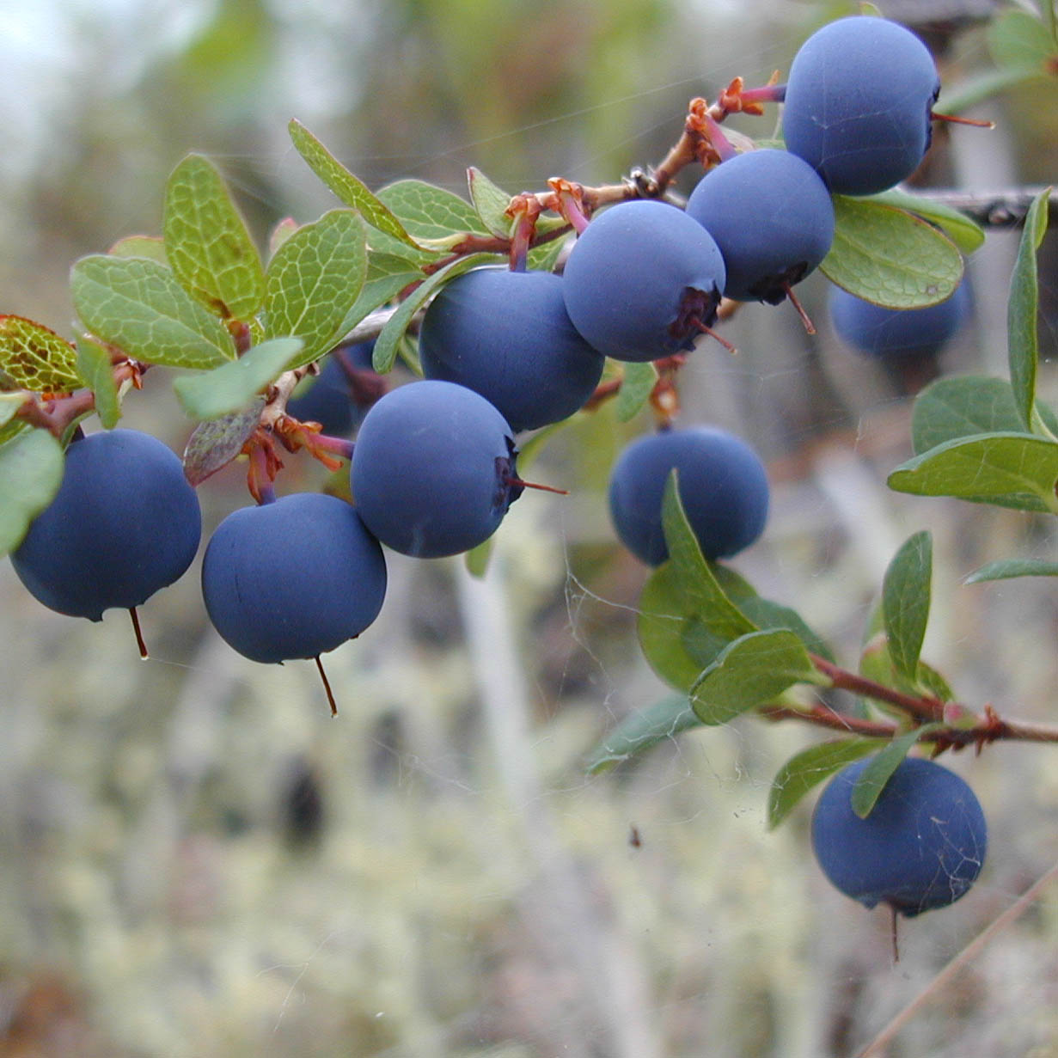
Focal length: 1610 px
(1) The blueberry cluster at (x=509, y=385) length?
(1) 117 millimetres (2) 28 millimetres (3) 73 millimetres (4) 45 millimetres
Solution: (4) 45 millimetres
